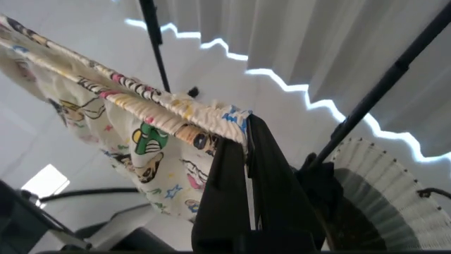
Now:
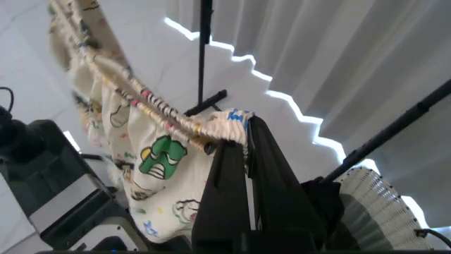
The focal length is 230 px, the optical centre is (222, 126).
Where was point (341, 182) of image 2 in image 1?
[334, 160]
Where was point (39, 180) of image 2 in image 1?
out of view
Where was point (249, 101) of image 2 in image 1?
[227, 89]
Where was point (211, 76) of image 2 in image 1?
[184, 70]
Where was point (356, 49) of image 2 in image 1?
[325, 12]
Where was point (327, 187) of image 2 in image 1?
[320, 169]
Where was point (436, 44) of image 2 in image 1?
out of view
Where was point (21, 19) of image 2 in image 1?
out of view
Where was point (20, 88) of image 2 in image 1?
out of view
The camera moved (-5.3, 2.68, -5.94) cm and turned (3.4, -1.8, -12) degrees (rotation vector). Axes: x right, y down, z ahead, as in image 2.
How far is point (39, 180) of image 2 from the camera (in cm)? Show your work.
Match in image 1: out of view, so can't triangulate
Depth by eye ≈ 51.7 cm
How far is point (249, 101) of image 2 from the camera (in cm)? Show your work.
Match in image 1: (227, 89)
Lens distortion: small
Corrected for the turn = (227, 89) rotated by (-3.4, 1.8, 12) degrees = (240, 105)
Disparity in x = 240 − 249 = -9 px, too small to triangulate
Depth by eye ≈ 138.8 cm
